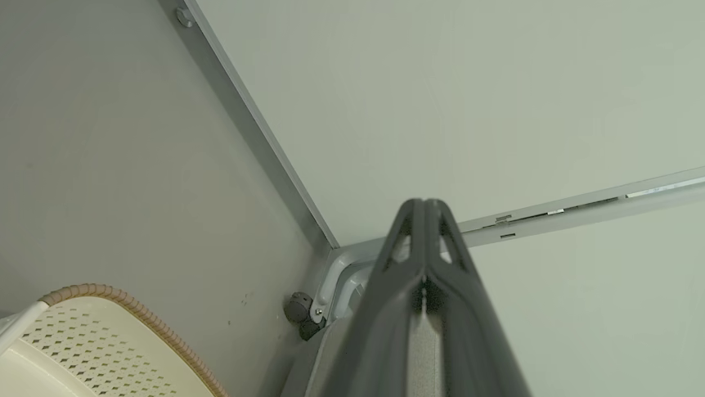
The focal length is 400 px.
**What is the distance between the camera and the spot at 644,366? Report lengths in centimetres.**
107.8

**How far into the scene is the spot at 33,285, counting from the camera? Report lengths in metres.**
0.496

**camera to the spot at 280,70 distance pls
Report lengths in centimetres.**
77.5

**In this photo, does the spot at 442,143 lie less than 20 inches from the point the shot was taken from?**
No

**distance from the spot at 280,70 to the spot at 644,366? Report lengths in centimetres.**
129.1

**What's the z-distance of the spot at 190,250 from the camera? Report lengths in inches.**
27.7

